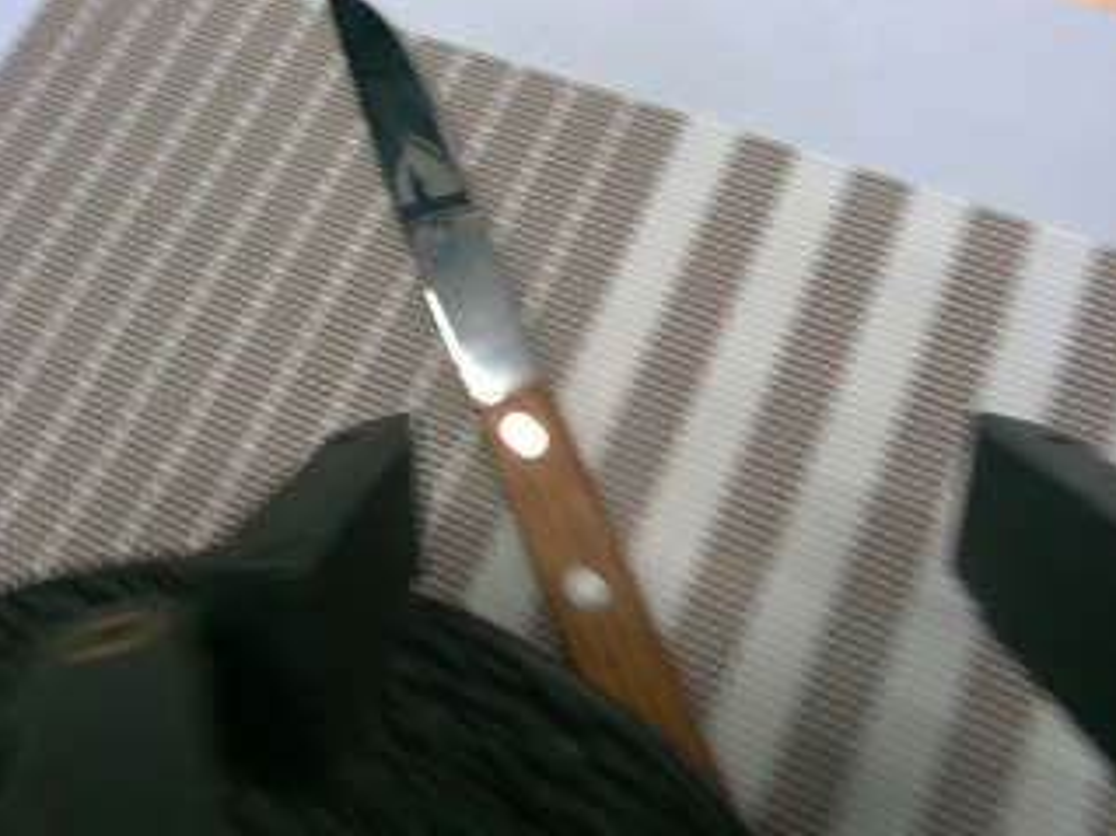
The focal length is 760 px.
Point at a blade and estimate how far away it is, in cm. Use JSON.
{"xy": [467, 292], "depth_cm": 14.1}
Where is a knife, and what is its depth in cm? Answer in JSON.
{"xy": [617, 652], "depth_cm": 12.0}
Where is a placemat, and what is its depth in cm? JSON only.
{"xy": [152, 316], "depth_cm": 15.0}
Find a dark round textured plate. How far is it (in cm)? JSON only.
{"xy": [498, 750], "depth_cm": 10.5}
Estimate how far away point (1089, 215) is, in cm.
13.8
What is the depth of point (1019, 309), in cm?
13.4
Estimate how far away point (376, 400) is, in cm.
14.0
